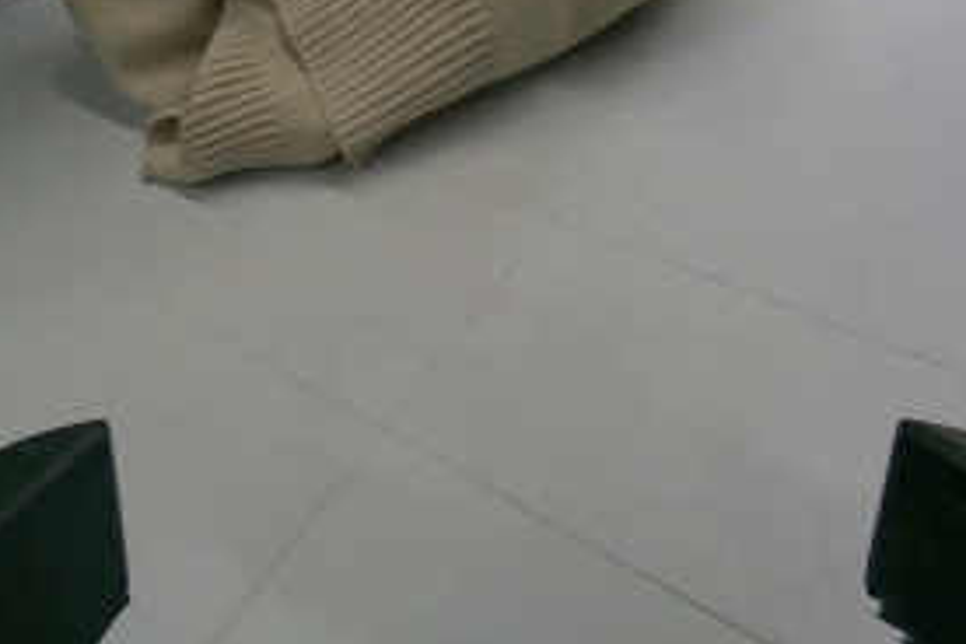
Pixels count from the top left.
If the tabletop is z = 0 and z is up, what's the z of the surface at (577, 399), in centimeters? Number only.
0

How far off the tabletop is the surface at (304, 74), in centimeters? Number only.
3

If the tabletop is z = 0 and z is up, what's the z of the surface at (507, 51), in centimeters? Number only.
3

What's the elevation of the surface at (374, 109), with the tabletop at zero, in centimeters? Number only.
2

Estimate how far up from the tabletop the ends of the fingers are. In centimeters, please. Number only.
8

